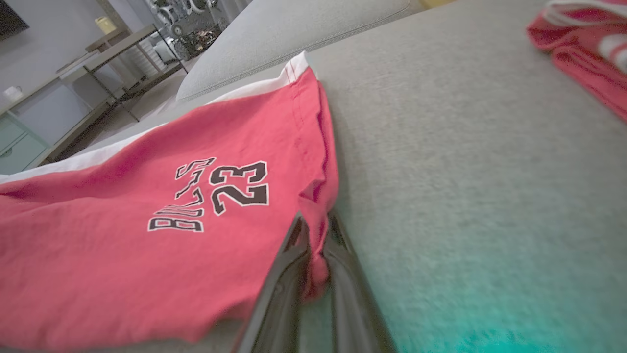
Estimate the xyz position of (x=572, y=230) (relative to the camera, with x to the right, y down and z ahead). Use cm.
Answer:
(7.9, 1.0, 7.0)

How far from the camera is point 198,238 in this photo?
4.24 inches

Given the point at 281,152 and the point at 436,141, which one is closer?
the point at 436,141

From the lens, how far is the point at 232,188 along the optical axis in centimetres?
12.5

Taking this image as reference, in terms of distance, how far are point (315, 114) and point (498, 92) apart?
0.089m

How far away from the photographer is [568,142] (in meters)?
0.086

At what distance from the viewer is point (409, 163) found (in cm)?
10.6

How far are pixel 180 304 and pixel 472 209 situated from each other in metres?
0.112

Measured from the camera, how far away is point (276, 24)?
495 millimetres

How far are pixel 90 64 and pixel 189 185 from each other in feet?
7.131

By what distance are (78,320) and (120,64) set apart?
345.1cm

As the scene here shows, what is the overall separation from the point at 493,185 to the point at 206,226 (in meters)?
0.119

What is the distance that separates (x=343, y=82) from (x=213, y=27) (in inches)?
132.31

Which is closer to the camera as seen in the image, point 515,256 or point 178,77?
point 515,256

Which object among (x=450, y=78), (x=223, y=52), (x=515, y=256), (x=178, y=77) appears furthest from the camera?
(x=178, y=77)

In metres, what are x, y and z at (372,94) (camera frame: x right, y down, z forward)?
(0.036, -0.063, 0.149)

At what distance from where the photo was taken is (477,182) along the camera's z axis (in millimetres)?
90

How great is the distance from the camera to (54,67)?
1.983m

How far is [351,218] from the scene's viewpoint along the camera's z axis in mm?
99

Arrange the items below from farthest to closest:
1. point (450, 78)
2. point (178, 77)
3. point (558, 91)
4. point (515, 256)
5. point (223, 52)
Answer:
point (178, 77) → point (223, 52) → point (450, 78) → point (558, 91) → point (515, 256)

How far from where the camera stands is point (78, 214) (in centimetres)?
12.9

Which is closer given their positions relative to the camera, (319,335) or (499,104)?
(319,335)

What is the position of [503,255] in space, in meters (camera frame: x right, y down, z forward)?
(0.058, 0.018, 0.073)
